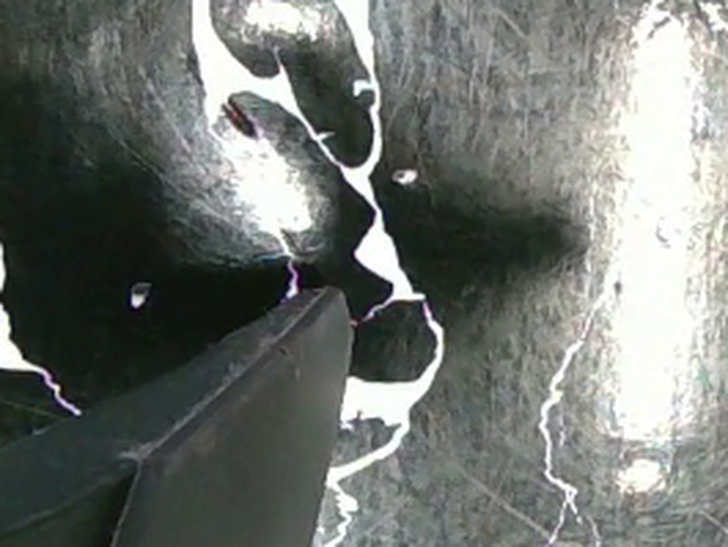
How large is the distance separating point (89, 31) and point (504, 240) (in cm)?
6.5

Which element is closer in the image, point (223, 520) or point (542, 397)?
point (223, 520)

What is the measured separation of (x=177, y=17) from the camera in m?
0.142

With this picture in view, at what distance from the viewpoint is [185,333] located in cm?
15.3

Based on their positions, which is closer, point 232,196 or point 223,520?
point 223,520

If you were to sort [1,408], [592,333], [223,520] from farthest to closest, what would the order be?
[592,333]
[1,408]
[223,520]

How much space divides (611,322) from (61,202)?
0.275ft

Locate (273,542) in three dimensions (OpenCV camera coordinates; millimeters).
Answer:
(-10, 30, 126)

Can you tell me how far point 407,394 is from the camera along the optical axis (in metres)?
0.164

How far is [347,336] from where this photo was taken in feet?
0.516

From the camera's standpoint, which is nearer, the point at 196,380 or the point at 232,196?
the point at 196,380

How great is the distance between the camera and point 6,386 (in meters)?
0.148

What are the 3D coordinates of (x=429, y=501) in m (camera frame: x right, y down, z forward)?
(0.011, 0.035, 0.170)

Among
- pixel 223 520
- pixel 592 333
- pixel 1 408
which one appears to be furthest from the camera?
pixel 592 333

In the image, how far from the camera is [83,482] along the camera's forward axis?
89 mm

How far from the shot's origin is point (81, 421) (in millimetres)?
105

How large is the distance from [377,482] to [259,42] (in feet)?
0.222

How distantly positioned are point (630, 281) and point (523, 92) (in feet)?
0.121

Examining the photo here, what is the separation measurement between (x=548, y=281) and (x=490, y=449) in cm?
2.8

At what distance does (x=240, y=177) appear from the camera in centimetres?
14.9

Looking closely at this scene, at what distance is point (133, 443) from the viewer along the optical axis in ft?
0.320

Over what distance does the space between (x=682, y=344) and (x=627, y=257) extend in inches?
0.78

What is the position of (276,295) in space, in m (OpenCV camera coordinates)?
(-0.012, 0.003, 0.155)
